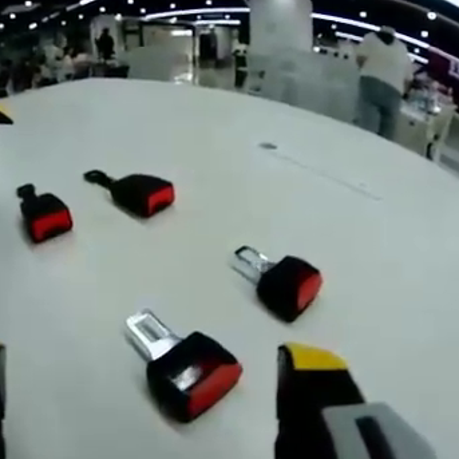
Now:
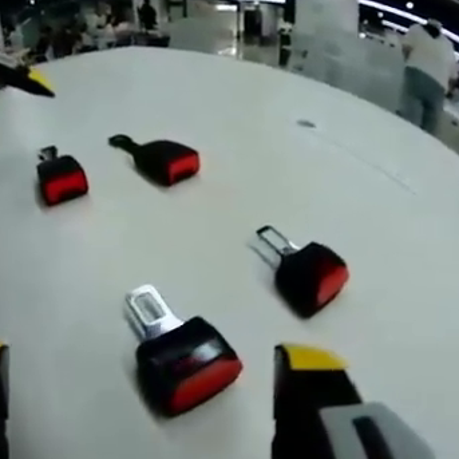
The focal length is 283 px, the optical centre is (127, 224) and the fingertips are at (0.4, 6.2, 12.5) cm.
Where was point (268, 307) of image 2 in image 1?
[253, 316]
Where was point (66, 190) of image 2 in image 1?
[51, 227]
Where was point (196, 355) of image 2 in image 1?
[202, 364]
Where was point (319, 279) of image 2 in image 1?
[297, 288]
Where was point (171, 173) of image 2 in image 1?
[150, 205]
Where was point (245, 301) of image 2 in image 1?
[232, 314]
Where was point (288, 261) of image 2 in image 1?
[267, 275]
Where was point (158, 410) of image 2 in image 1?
[173, 417]
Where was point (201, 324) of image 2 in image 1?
[201, 337]
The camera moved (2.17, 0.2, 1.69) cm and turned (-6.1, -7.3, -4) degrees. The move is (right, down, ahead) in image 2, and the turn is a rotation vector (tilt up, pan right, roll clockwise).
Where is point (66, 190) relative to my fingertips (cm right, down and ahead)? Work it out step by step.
Match in image 1: (51, 227)
Lens distortion: small
Without the rotation = (51, 227) rotated by (6.1, 7.3, 4) degrees = (89, 193)
Parallax in x = 89 - 66 = 23 px
Pixels from centre = 89 - 127 = -38 px
Depth = (focal length * move right - pixels from centre * move ahead) / parallax = (283 * 2.17 - (-38) * 1.69) / 23 = (614.11 - (-64.22)) / 23 = 678.33 / 23 = 29.5 cm
Right of the camera ~ -6.5 cm
Down from the camera ~ -3.6 cm
From the fingertips = (right, down, depth) - fingertips = (-6.5, -3.6, 29.5) - (0.4, 6.2, 12.5) = (-6.9, -9.8, 17.0) cm
Would closing now pinch that exact spot? no
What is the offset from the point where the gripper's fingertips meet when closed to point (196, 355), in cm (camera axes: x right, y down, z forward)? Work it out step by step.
Match in image 1: (202, 364)
Lens distortion: significant, but it mostly cancels in the depth
Without the rotation = (202, 364) rotated by (6.1, 7.3, 4) degrees = (229, 339)
Parallax in x = 229 - 196 = 33 px
Pixels from centre = 229 - 127 = 102 px
Depth = (focal length * move right - pixels from centre * move ahead) / parallax = (283 * 2.17 - 102 * 1.69) / 33 = (614.11 - 172.38) / 33 = 441.73 / 33 = 13.4 cm
Right of the camera ~ 3.6 cm
Down from the camera ~ 6.8 cm
From the fingertips = (right, down, depth) - fingertips = (3.6, 6.8, 13.4) - (0.4, 6.2, 12.5) = (3.2, 0.6, 0.9) cm
Would closing now pinch that exact spot? maybe
